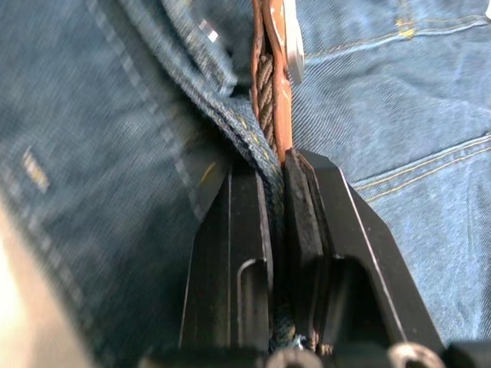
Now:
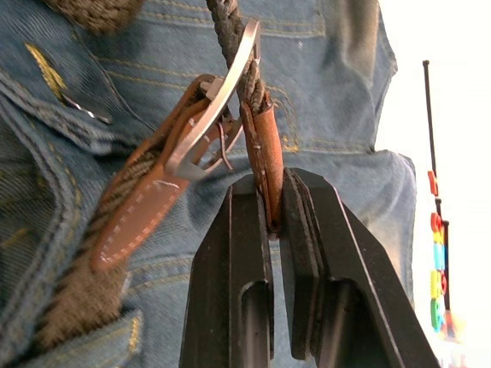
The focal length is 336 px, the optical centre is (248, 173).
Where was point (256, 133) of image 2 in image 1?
moved
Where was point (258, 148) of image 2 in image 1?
moved
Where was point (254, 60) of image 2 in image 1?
moved
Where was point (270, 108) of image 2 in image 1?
moved
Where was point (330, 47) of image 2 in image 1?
out of view
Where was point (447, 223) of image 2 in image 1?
out of view
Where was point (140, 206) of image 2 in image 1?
moved
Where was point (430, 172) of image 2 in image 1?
out of view
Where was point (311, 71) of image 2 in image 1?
out of view
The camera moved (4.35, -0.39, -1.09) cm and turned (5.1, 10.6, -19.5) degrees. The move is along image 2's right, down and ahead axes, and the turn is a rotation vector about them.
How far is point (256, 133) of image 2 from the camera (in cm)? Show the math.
In image 1: it moved, so can't triangulate
Estimated depth ≈ 7.9 cm
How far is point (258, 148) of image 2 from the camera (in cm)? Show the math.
In image 1: it moved, so can't triangulate
Estimated depth ≈ 8.0 cm
